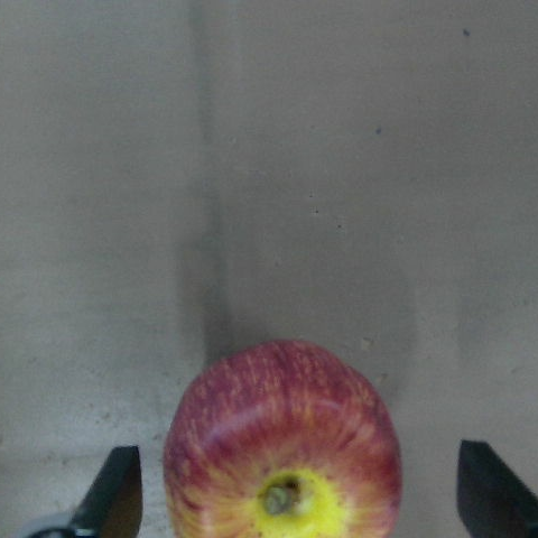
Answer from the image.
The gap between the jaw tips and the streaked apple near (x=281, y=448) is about 1.5 inches.
